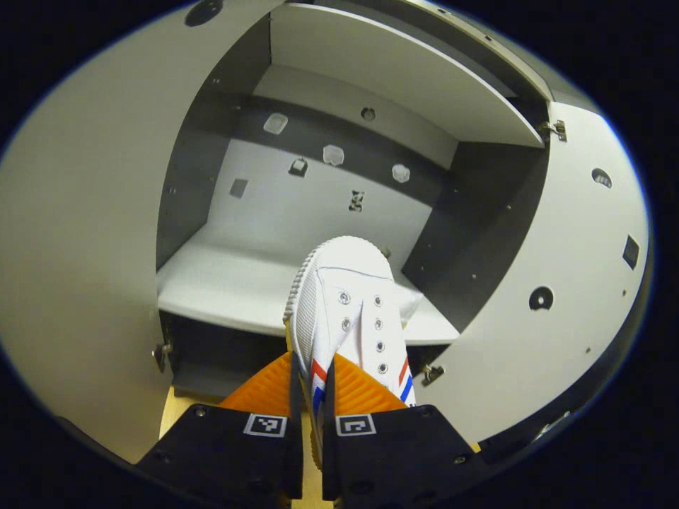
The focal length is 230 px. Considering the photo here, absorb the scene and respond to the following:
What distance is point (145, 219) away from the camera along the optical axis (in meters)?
0.139

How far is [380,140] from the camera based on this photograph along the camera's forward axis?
1.437 ft

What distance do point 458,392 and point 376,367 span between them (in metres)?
0.367

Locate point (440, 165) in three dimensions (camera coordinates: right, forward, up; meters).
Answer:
(0.267, 0.502, 0.257)

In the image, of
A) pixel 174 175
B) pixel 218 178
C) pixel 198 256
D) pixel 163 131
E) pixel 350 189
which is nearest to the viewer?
pixel 163 131

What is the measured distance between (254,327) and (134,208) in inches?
7.97

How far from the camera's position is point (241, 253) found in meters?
0.389

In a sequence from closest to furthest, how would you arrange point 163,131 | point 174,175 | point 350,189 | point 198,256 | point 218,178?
1. point 163,131
2. point 174,175
3. point 198,256
4. point 218,178
5. point 350,189

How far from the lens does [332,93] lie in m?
0.361

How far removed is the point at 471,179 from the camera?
0.442 m

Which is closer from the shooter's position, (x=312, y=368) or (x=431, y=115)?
(x=312, y=368)

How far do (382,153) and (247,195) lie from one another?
0.311 metres

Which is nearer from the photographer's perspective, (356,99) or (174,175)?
(174,175)

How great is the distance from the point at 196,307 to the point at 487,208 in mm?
544

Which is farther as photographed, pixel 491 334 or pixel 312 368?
pixel 491 334

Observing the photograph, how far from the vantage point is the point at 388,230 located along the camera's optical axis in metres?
0.552

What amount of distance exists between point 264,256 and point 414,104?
1.645ft

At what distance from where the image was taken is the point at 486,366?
30.3 centimetres

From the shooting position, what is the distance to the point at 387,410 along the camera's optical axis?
0.076 metres

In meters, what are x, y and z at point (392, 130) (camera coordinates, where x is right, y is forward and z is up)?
(0.129, 0.433, 0.317)

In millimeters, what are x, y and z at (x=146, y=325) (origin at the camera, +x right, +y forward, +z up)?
(-214, 172, -91)

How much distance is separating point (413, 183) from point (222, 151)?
42.9 cm

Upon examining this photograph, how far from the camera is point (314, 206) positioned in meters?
0.474
